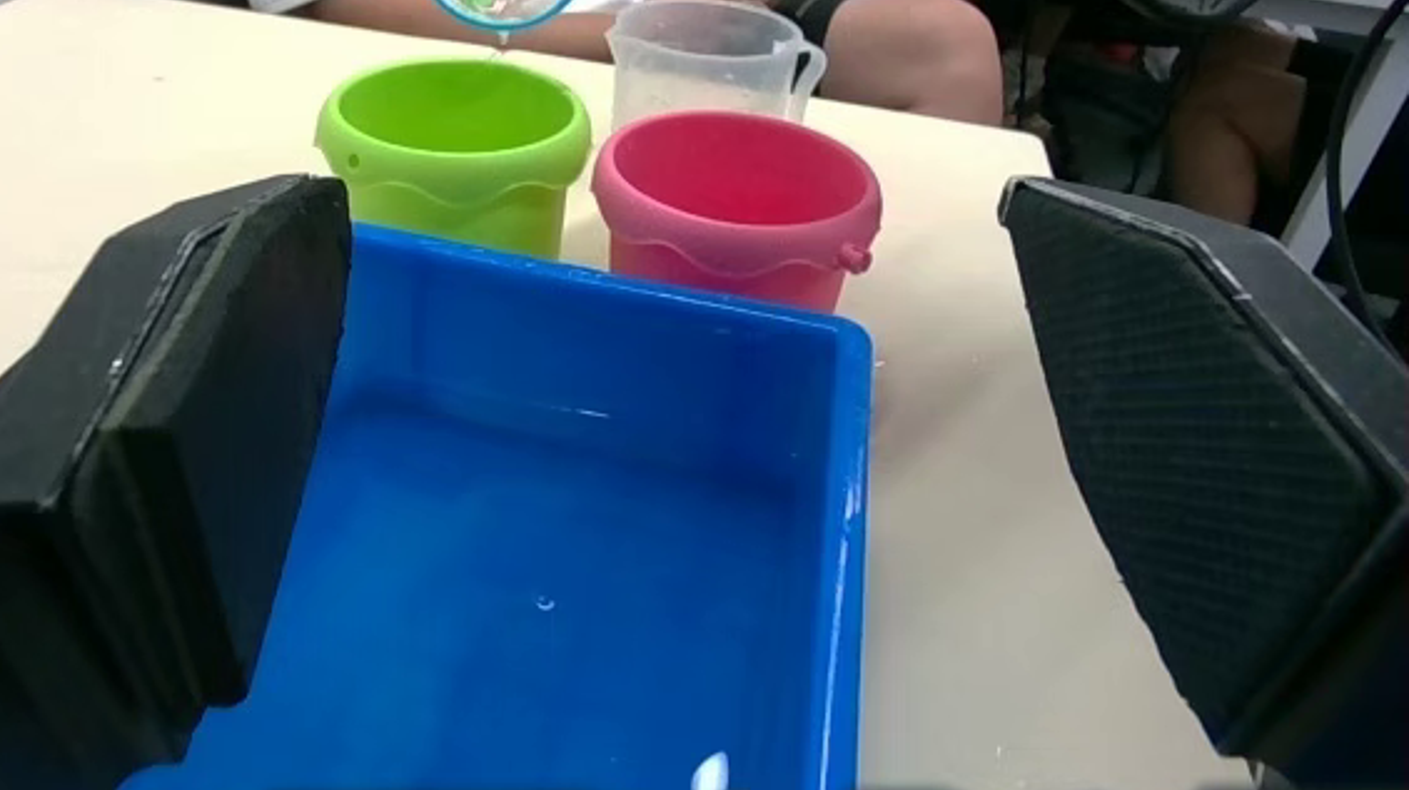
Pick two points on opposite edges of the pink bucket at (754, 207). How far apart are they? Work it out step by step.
Actual size: about 10.6 cm
Edge pixels: (595, 178), (875, 229)
Size in the image = sqrt((875 - 595)^2 + (229 - 178)^2) = 285 px
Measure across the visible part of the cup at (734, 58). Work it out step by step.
Actual size: about 9.3 cm
Edge pixels: (618, 64), (824, 55)
Size in the image = sqrt((824 - 618)^2 + (64 - 55)^2) = 206 px
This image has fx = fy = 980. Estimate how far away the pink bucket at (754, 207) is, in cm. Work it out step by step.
Distance from the camera = focal length * actual size / size in the image = 980 * 10.6 / 285 = 36.4 cm
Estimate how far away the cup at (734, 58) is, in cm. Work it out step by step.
Distance from the camera = focal length * actual size / size in the image = 980 * 9.3 / 206 = 44.2 cm
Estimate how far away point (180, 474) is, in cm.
6.1
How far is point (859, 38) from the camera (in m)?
0.906
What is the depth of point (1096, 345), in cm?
8.3
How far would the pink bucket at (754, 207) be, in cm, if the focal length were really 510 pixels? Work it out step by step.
Distance from the camera = focal length * actual size / size in the image = 510 * 10.6 / 285 = 19.0 cm
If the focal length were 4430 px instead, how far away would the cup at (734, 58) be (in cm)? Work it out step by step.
Distance from the camera = focal length * actual size / size in the image = 4430 * 9.3 / 206 = 200.0 cm
